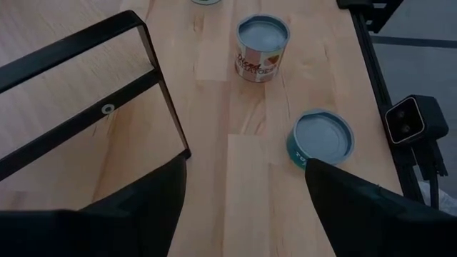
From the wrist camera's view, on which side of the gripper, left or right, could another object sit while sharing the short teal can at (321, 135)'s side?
right
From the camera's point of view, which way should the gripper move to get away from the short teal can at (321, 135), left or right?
left
